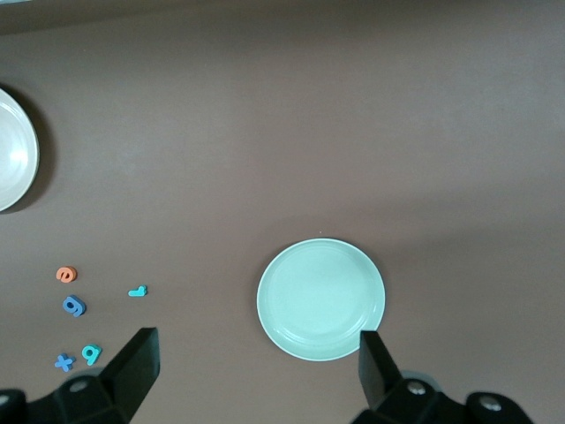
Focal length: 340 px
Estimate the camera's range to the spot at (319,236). 53.5cm
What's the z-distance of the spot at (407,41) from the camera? 49.4cm
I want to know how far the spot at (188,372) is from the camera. 56.6cm
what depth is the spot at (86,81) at 49.9cm
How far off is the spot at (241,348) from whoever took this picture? 56.1cm
